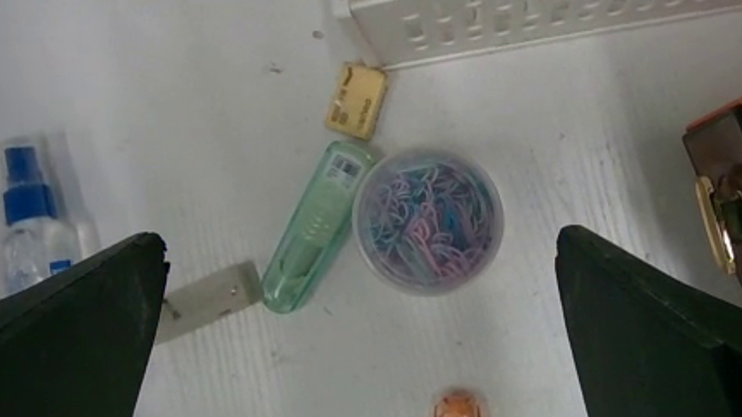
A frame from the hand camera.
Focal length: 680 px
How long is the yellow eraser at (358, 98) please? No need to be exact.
3 centimeters
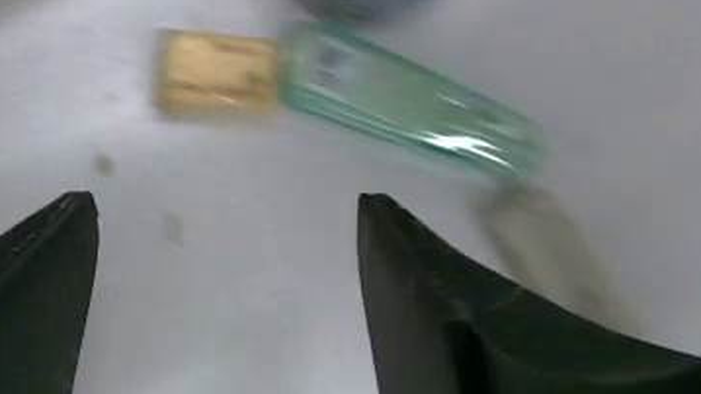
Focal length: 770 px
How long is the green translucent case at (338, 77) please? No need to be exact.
9 centimeters
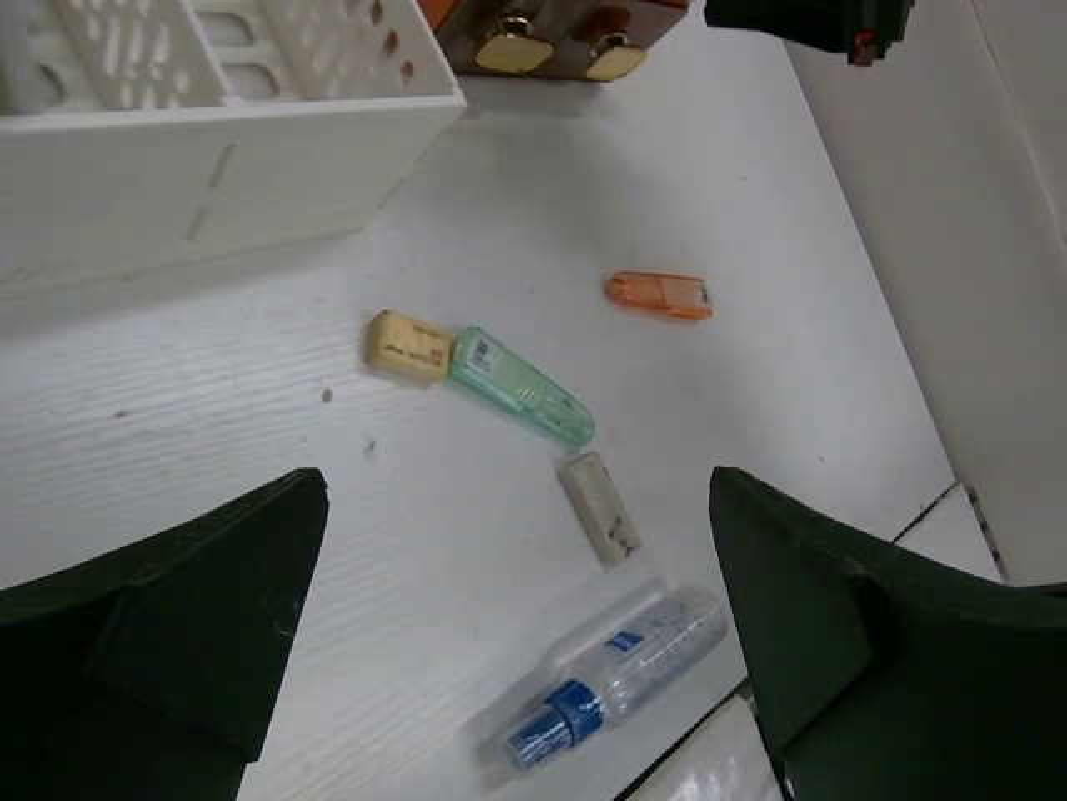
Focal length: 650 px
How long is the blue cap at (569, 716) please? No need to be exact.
4 centimeters
